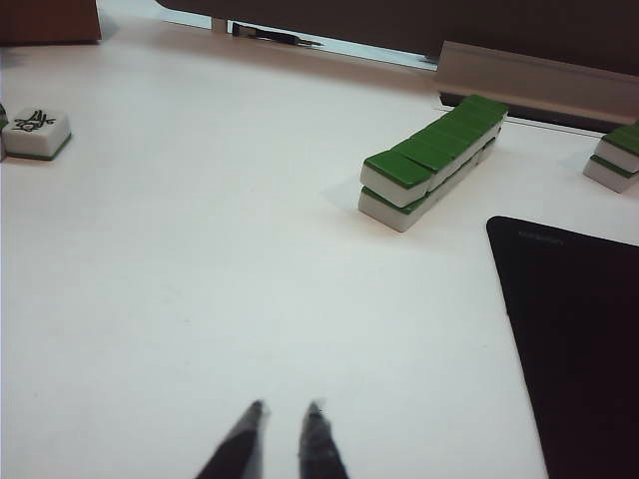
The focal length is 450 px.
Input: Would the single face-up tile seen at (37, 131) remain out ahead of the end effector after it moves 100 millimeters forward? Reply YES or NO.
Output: YES
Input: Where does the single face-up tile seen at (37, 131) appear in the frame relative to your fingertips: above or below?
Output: Above
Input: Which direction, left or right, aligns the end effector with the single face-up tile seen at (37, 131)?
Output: Left
